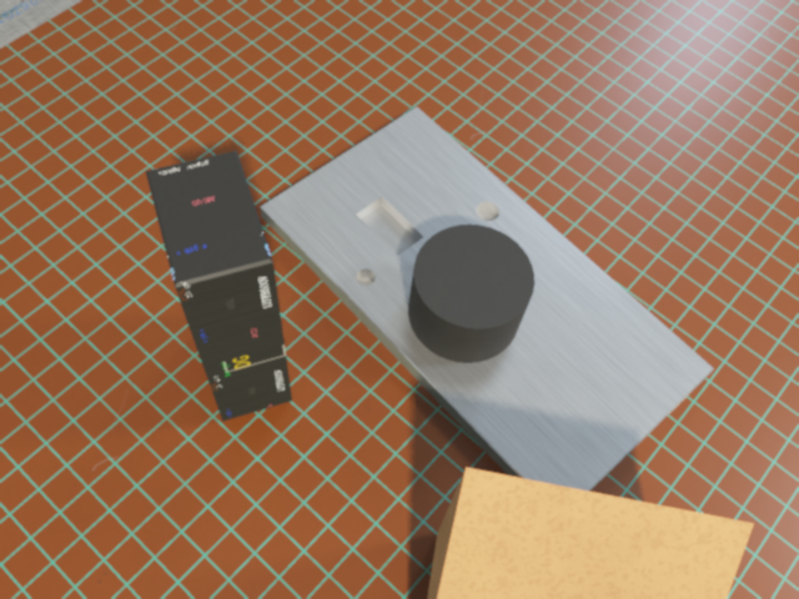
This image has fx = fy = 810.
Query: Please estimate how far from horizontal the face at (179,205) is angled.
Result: 0 deg
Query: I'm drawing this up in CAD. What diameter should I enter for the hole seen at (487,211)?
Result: 1 cm
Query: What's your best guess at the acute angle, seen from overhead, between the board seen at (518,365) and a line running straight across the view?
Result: 48 deg
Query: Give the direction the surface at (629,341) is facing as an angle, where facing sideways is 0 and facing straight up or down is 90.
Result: 90 deg
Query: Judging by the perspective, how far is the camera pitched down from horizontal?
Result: 61 deg
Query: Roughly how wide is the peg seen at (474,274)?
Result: 4 cm
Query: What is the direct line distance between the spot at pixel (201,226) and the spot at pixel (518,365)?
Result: 14 cm
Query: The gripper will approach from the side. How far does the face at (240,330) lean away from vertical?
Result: 0 deg
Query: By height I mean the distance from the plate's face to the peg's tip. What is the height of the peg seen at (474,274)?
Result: 3 cm
